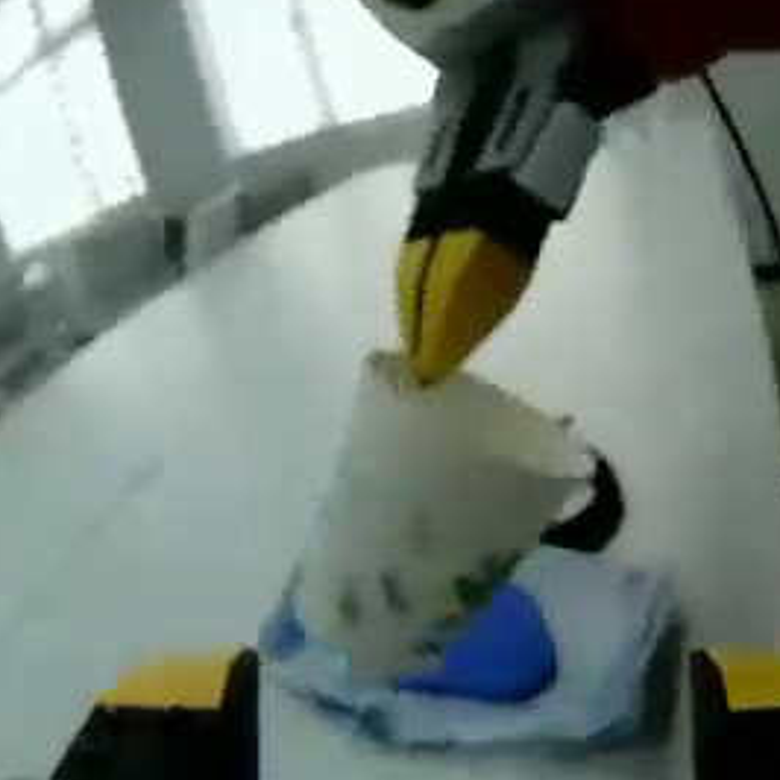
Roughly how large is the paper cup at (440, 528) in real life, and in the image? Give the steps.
Real size ≈ 9.5 cm
Endpoints: (392, 679), (487, 386)
Apparent size = √((487 − 392)² + (679 − 386)²) = 308 px
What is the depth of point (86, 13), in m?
2.457
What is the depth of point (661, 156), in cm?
119.7
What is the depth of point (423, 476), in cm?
14.6
